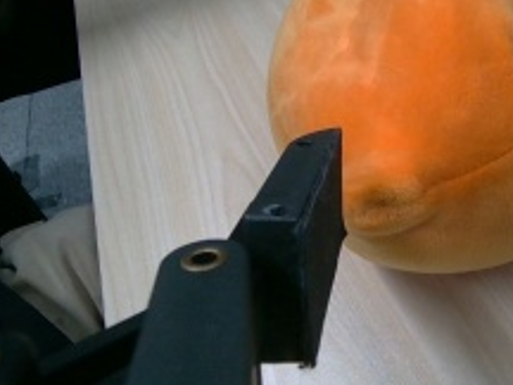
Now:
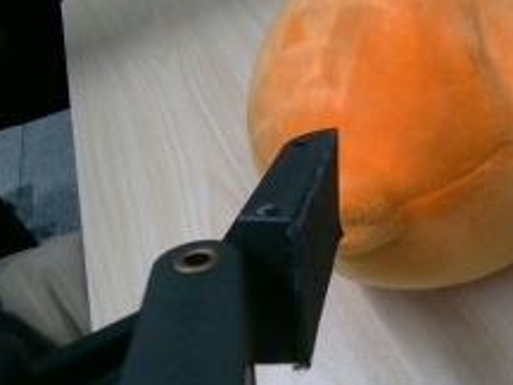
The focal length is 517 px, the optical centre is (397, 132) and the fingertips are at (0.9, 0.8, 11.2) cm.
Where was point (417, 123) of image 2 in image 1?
[451, 101]
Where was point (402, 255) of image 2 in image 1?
[428, 238]
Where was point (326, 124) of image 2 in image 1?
[351, 104]
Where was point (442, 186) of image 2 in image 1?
[476, 168]
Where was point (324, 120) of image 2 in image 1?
[352, 95]
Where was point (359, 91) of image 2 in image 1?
[391, 67]
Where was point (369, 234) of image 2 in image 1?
[399, 215]
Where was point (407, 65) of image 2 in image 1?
[442, 40]
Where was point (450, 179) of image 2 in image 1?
[483, 161]
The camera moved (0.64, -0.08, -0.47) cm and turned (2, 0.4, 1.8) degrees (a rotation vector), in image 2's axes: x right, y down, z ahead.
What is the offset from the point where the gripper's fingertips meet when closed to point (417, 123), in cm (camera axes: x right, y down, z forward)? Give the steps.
Match in image 1: (451, 101)
Lens distortion: small
Without the rotation = (451, 101) rotated by (-2, -0.4, -1.8) degrees = (447, 117)
Shift in x = 447 − 417 = 30 px
Pixels from centre = 447 − 397 = 50 px
Depth = (focal length × move right − pixels from centre × move ahead) ÷ shift = (517 × 0.64 − 50 × (-0.47)) ÷ 30 = (330.88 − (-23.5)) ÷ 30 = 354.38 ÷ 30 = 11.8 cm
Right of the camera = (x − centre x) × depth ÷ focal length = (417 − 397) × 11.8 ÷ 517 = 0.5 cm
Down from the camera = (y − centre y) × depth ÷ focal length = (123 − 132) × 11.8 ÷ 517 = -0.2 cm
From the fingertips = (right, down, depth) − fingertips = (0.5, -0.2, 11.8) − (0.9, 0.8, 11.2) = (-0.4, -1.0, 0.6) cm
Between the fingers? maybe
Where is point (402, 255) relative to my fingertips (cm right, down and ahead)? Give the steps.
Match in image 1: (428, 238)
Lens distortion: small
Without the rotation = (428, 238) rotated by (-2, -0.4, -1.8) degrees = (428, 256)
Shift in x = 428 − 402 = 26 px
Pixels from centre = 428 − 397 = 31 px
Depth = (focal length × move right − pixels from centre × move ahead) ÷ shift = (517 × 0.64 − 31 × (-0.47)) ÷ 26 = (330.88 − (-14.57)) ÷ 26 = 345.45 ÷ 26 = 13.3 cm
Right of the camera = (x − centre x) × depth ÷ focal length = (402 − 397) × 13.3 ÷ 517 = 0.1 cm
Down from the camera = (y − centre y) × depth ÷ focal length = (255 − 132) × 13.3 ÷ 517 = 3.2 cm
From the fingertips = (right, down, depth) − fingertips = (0.1, 3.2, 13.3) − (0.9, 0.8, 11.2) = (-0.8, 2.4, 2.1) cm
Between the fingers? no
